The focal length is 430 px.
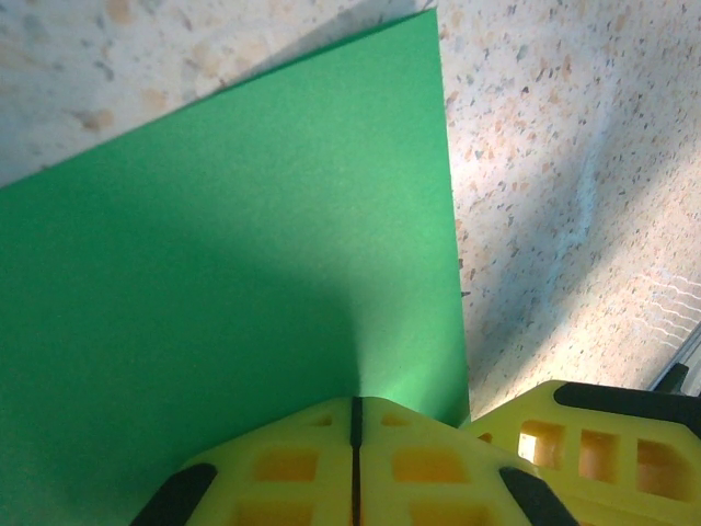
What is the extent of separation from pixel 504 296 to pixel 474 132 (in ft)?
0.175

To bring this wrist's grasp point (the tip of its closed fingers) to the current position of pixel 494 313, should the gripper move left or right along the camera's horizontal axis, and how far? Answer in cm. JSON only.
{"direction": "right", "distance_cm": 4.0}

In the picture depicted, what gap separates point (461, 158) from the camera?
8.6cm

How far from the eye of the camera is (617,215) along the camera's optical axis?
6.06 inches

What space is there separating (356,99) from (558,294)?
0.376ft

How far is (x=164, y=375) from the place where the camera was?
6.1cm

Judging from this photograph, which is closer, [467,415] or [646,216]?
[467,415]

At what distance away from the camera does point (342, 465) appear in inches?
2.45

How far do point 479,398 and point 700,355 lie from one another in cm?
46.0

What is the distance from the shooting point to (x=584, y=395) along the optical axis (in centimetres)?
10.2

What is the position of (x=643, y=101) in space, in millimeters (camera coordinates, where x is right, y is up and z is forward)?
(92, 50, 132)

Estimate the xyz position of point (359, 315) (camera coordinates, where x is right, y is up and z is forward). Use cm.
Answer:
(0.2, -1.0, 8.1)

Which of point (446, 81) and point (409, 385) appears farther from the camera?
point (409, 385)

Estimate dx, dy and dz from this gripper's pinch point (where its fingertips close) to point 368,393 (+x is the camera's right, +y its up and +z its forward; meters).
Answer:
(0.003, 0.006, -0.001)

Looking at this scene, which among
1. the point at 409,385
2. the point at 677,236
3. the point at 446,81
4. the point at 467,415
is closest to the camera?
the point at 446,81

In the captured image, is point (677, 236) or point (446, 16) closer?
point (446, 16)

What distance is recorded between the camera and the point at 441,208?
0.085 meters

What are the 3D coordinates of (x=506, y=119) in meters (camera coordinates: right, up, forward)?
(0.033, 0.031, 0.091)

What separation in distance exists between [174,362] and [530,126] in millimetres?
89

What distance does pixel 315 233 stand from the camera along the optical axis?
6.8cm

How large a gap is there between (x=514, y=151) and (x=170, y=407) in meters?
0.087

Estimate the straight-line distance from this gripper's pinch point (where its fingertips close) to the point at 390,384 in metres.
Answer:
0.011

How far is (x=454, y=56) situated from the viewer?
0.075 m

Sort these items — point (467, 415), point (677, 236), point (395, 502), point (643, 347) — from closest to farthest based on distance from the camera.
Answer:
point (395, 502), point (467, 415), point (677, 236), point (643, 347)

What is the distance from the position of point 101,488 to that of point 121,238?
0.125ft

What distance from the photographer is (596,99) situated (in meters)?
0.112

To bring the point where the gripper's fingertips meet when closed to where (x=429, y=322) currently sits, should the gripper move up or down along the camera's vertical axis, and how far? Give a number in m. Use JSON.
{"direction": "up", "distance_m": 0.021}
